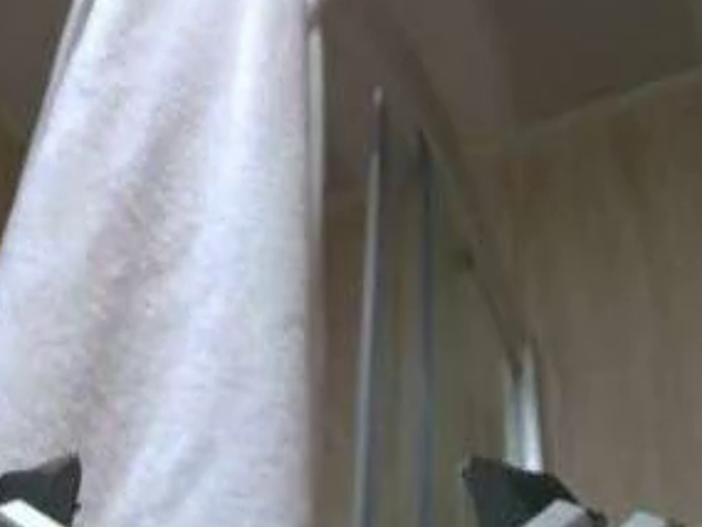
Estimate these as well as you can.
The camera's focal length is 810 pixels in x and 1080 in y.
is pixel column 11, row 256 behind pixel column 661, row 228 depth-wise

nope

i need the depth for pixel column 443, row 204
[centimetres] Round it.

roughly 98cm

Please tell me the depth of pixel column 458, row 80 as seen from the camera. [centimetres] Round it.

roughly 141cm

